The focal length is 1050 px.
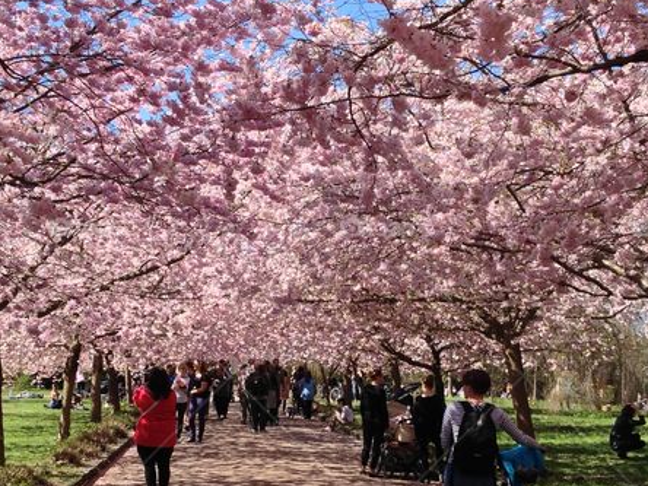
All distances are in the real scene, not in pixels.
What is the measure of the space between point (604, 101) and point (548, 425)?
3002 cm

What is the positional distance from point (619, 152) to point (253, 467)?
490 inches

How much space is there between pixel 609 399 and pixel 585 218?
51395mm

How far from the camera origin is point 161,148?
1135 centimetres

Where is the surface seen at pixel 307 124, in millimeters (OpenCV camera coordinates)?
(-139, -993, 9014)

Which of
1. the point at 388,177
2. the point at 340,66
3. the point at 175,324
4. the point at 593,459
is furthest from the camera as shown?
the point at 175,324

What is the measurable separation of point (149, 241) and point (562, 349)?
49.2 ft

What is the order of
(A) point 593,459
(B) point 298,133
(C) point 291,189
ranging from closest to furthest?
(B) point 298,133
(C) point 291,189
(A) point 593,459

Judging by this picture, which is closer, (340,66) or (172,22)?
(340,66)

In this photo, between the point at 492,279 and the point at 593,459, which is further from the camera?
the point at 593,459

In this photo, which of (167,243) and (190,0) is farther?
(167,243)

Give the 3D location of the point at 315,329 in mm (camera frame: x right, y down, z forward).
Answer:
(-229, 2536, 30787)

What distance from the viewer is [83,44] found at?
9148 millimetres

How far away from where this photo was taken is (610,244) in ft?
38.0

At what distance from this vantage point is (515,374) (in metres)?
18.6

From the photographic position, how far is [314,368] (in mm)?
68122

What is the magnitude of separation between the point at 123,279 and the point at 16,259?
2.40 m

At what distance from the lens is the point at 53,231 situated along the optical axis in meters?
19.2

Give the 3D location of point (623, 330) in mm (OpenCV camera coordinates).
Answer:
(10616, 3101, 36881)

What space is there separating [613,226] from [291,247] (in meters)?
8.63

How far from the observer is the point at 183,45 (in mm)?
10521

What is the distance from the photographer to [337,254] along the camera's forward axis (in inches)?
702

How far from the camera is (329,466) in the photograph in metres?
21.2
